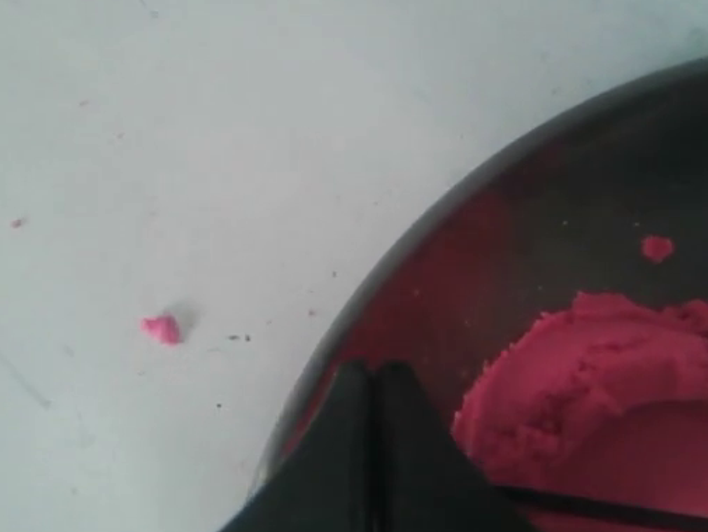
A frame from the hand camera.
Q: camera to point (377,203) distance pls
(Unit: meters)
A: 0.155
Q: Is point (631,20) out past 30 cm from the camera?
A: no
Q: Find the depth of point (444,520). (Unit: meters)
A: 0.073
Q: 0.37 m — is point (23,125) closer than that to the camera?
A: yes
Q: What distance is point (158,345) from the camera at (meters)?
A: 0.153
